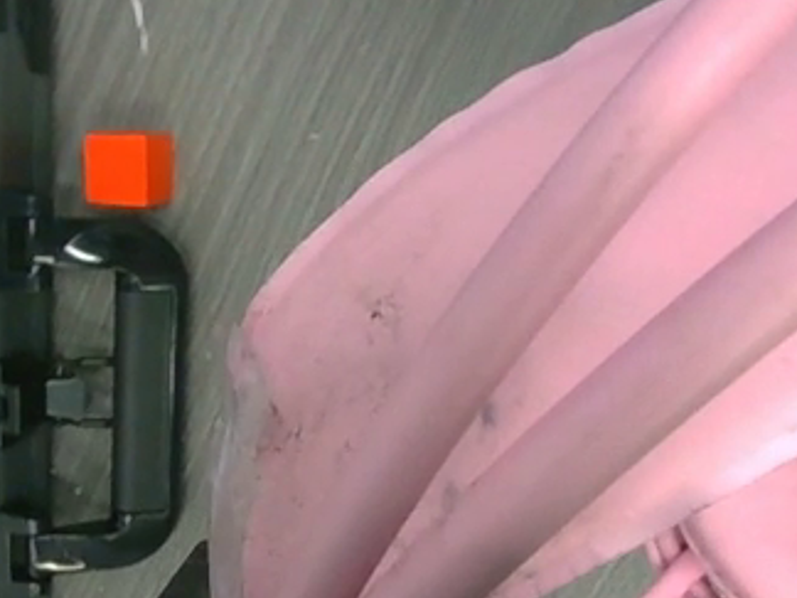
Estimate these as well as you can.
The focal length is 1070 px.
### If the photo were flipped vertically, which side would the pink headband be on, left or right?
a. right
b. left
a.

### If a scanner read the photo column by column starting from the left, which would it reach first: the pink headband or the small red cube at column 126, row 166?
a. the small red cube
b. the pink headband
a.

